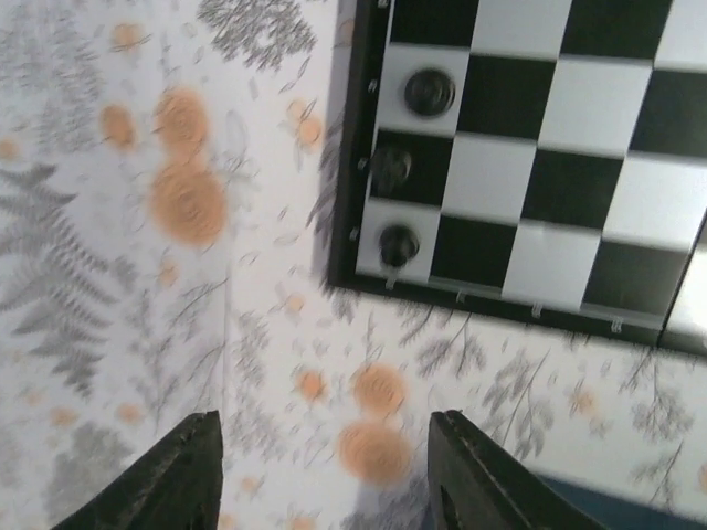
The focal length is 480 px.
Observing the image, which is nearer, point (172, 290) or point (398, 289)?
point (398, 289)

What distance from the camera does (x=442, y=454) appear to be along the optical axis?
0.085 meters

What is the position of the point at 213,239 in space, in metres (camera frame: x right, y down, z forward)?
(-0.075, -0.014, 0.252)

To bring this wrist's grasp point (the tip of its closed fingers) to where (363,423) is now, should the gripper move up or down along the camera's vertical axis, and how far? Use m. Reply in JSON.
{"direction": "down", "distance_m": 0.054}

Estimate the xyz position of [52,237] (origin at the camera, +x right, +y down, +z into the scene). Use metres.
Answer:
(-0.182, -0.016, 0.274)

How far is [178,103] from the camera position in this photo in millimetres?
233

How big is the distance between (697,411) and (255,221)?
22.5cm

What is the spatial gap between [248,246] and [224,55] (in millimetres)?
94

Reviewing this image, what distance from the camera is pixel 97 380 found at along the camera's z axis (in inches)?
11.82

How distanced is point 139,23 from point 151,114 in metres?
0.043

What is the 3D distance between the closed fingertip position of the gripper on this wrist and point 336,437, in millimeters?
191

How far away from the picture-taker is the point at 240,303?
10.25 inches

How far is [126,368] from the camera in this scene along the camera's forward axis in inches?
11.50

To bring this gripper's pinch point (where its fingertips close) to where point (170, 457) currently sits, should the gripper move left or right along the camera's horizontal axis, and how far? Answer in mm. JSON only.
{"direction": "left", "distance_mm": 21}

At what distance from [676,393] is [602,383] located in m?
0.030

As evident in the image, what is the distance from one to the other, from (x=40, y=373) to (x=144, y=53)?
0.226 meters

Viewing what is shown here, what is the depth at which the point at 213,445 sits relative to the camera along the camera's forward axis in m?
0.088

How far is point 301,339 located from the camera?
10.21 inches

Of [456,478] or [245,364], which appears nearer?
[456,478]

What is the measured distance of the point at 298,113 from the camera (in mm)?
223

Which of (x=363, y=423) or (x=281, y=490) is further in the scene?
(x=281, y=490)

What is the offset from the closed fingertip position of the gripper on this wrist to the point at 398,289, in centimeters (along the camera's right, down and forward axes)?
(2.6, -2.3, 12.6)

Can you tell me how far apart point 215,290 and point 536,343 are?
16.7cm

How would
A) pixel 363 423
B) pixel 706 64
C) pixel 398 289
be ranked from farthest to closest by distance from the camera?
pixel 363 423
pixel 398 289
pixel 706 64

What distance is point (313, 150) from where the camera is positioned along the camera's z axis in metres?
0.227

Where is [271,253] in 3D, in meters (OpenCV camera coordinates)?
(-0.043, -0.006, 0.248)

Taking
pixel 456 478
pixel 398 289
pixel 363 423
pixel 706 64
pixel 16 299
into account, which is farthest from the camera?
pixel 16 299
